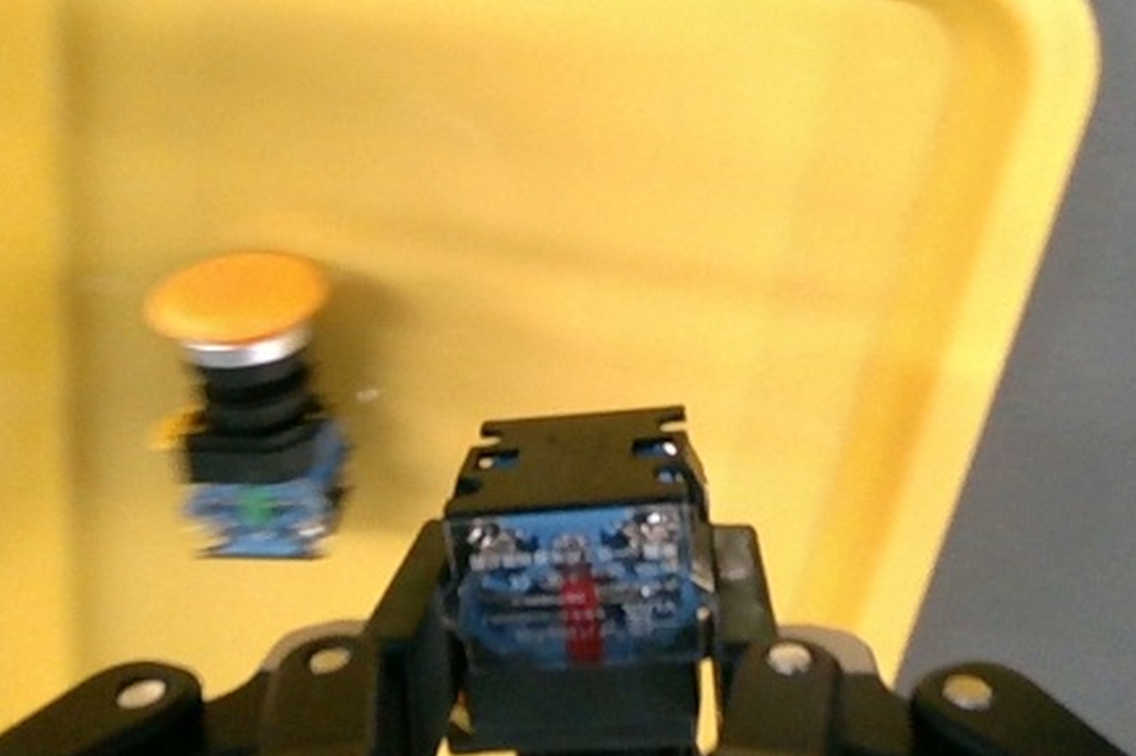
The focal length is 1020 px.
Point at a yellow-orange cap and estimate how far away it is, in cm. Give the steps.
Position in the image: (234, 299)
Endpoints: (147, 298), (325, 298)
Span in pixels = 325 - 147 = 178 px
Physical span: about 4.2 cm
Depth = focal length * physical span / span in pixels = 1020 * 4.2 / 178 = 24.1 cm
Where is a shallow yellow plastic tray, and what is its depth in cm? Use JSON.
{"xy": [621, 126], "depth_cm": 25.4}
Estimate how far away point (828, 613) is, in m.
0.292
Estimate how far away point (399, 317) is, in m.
0.273
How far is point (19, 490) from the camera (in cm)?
27.8
